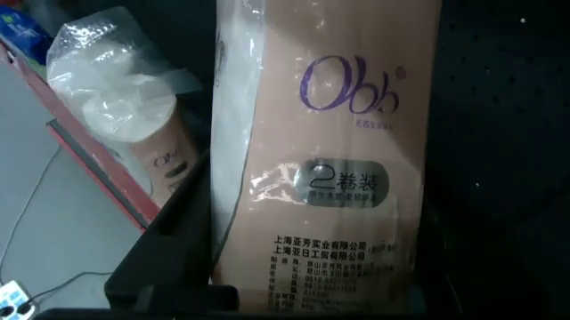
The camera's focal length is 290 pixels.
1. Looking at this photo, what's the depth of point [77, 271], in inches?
About 48.5 in from the camera.
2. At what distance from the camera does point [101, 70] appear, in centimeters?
Its depth is about 27.0 cm.
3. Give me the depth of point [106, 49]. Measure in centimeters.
Around 28.5 cm.
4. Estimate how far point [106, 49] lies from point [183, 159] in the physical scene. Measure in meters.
Estimated: 0.132 m.
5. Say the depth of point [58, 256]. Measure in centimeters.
Maybe 124.6 cm.
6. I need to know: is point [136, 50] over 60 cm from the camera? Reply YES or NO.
NO.
